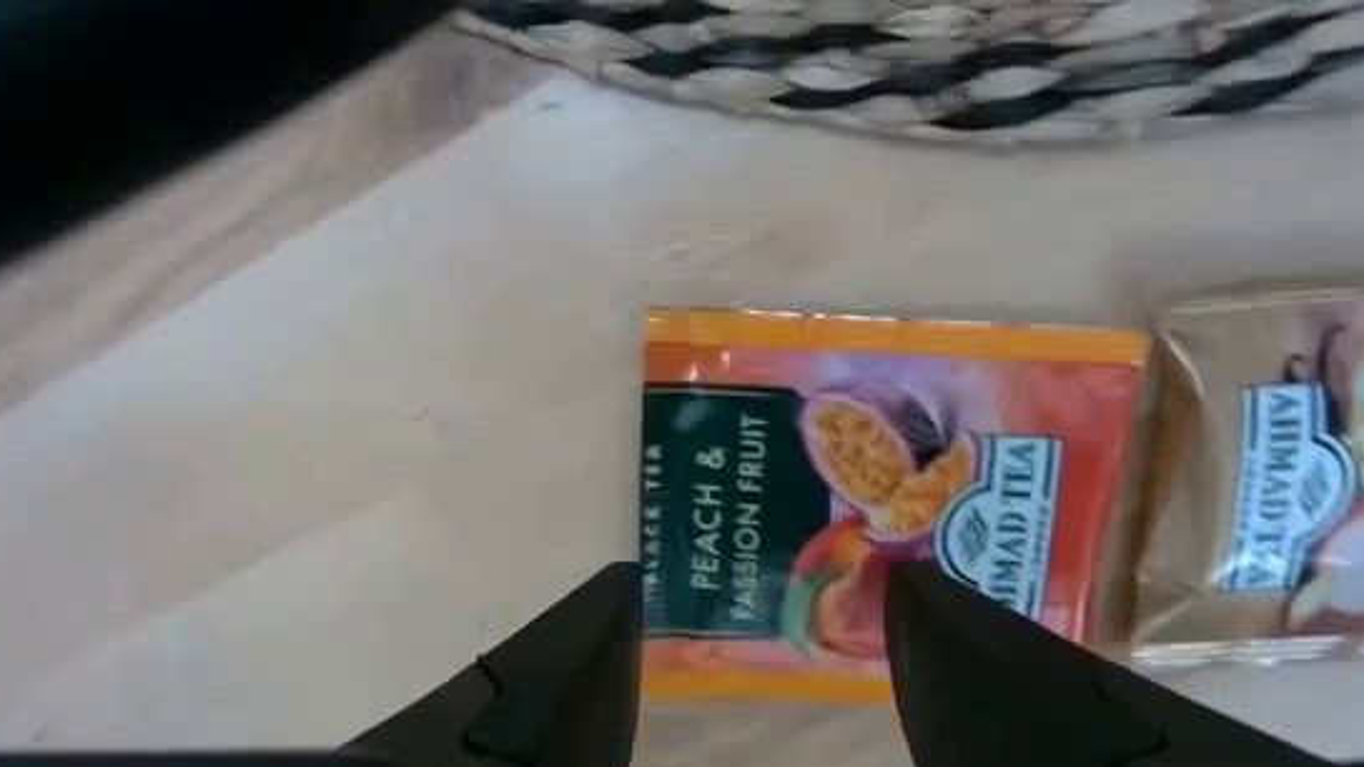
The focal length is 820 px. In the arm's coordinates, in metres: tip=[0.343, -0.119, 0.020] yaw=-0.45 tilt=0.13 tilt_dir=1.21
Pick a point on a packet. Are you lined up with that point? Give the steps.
Packet: at (871, 439)
Spot straight below the gripper: (758, 541)
Offset right in the picture ~ 0.017 m
Offset up in the picture ~ 0.017 m
Picture right, in the arm's axes = (cos(yaw), sin(yaw)) = (cos(-0.45), sin(-0.45)) = (0.900, -0.435)
Picture up, in the arm's axes = (-sin(yaw), cos(yaw)) = (0.435, 0.900)
Move = offset right * picture right + offset up * picture up = 0.017 * (0.900, -0.435) + 0.017 * (0.435, 0.900) = (0.023, 0.008) m
Target = tip + move = (0.343, -0.119) + (0.023, 0.008) = (0.366, -0.111) m
Length of the move = sqrt(0.023**2 + 0.008**2) = 0.024 m
Lined up (within 0.02 m)? 0.024 >= 0.02, so no
